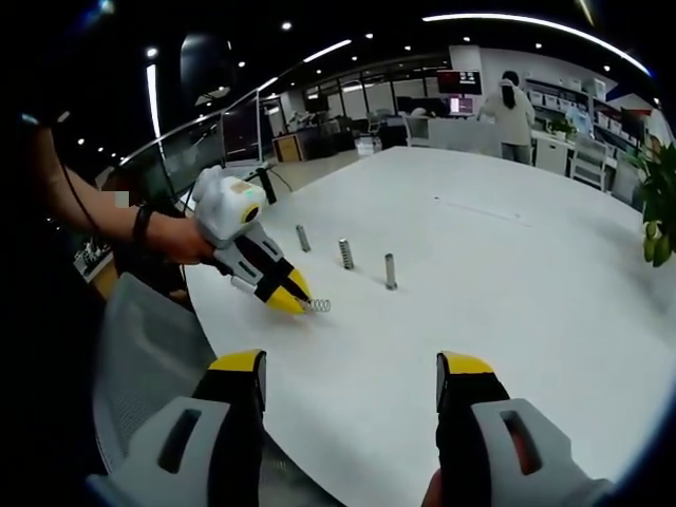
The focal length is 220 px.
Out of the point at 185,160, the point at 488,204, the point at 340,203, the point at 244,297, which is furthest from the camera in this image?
the point at 185,160

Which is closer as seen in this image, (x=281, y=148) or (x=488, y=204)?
(x=488, y=204)

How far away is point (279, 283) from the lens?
0.847ft

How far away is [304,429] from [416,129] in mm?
2577

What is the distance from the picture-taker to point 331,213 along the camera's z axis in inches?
22.12

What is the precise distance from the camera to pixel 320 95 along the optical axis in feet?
16.007

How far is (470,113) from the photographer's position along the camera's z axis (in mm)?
2295

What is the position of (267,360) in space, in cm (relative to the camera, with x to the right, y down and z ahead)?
(-10.4, 13.5, 25.9)

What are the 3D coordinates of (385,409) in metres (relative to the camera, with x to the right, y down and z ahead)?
(0.039, 0.154, 0.189)

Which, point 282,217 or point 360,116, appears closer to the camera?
point 282,217

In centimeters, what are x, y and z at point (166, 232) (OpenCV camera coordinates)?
(-23.0, -3.2, 21.6)

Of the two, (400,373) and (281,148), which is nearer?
(400,373)

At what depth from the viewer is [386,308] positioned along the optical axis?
29.6cm

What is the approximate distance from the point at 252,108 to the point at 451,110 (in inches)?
123.64

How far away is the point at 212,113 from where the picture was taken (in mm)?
4233

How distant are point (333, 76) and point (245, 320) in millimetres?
6515

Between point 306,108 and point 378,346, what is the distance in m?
5.902

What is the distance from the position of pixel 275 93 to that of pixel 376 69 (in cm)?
276.1

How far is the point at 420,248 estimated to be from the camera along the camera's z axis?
0.383m

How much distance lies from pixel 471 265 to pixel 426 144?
7.328 ft

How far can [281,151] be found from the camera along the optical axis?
4.843 metres

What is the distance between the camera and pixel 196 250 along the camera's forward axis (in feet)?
0.750

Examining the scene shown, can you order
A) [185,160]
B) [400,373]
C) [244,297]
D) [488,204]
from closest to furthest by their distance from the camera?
[400,373] → [244,297] → [488,204] → [185,160]
